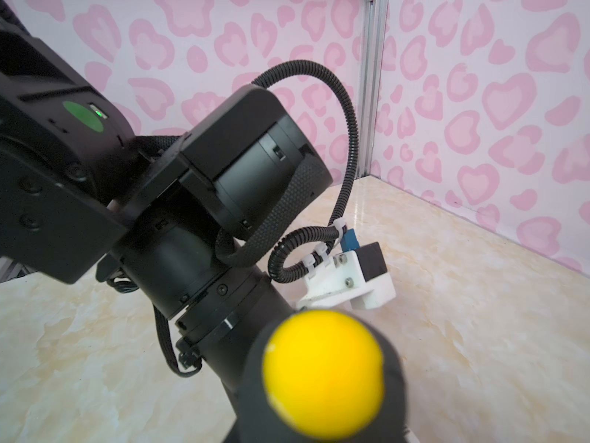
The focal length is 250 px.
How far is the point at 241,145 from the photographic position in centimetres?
12.0

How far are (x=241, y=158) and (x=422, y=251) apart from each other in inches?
13.52

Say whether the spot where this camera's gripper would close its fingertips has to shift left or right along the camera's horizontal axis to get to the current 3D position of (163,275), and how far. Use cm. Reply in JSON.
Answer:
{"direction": "left", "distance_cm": 7.2}

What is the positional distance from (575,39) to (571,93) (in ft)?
0.200

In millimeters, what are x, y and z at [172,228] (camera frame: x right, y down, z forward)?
(-63, 4, 133)

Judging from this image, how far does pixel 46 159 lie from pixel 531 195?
54.2cm

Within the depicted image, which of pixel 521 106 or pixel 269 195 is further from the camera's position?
pixel 521 106

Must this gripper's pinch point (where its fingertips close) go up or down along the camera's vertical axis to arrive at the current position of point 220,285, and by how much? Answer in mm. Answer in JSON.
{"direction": "up", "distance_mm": 19}

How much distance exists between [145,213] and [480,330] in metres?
0.327

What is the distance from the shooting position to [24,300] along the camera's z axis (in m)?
0.345

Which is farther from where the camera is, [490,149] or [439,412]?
[490,149]

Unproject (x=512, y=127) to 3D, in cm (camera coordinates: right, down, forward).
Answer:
(34.9, -14.1, 37.3)

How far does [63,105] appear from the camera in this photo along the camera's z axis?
0.340 ft

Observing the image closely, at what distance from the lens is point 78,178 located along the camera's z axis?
9.6 cm

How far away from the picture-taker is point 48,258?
0.328 ft

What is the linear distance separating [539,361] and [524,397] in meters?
0.047

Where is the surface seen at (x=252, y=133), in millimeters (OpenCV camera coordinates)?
(-20, -39, 119)

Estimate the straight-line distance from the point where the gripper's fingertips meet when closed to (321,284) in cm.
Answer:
9.7

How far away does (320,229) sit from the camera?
178mm

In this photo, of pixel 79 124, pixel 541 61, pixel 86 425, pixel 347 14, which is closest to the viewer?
pixel 79 124

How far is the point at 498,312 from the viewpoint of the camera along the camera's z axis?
27.4 centimetres

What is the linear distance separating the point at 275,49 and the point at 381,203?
0.357 meters

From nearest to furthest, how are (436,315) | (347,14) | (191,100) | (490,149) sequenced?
(436,315) → (490,149) → (191,100) → (347,14)

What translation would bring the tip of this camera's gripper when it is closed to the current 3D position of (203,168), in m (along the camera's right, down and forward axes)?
(-0.048, -0.074, 0.026)

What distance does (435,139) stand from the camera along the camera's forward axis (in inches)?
19.42

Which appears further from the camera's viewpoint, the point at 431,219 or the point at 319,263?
the point at 431,219

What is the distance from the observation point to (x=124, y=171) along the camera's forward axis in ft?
0.426
